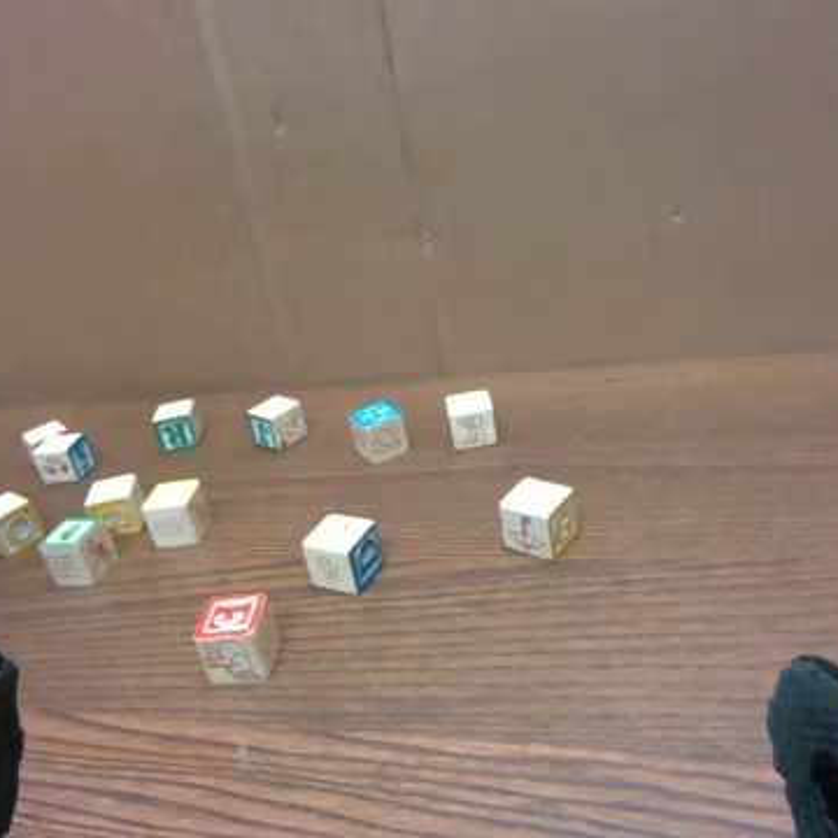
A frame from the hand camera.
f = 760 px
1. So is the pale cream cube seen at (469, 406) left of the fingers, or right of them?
Right.
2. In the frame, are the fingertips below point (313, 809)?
No.
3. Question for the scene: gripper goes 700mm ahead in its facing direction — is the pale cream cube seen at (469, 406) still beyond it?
No.
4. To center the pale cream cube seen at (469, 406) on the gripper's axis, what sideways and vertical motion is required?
36mm right, 138mm down.
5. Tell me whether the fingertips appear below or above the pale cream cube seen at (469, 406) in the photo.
Below.
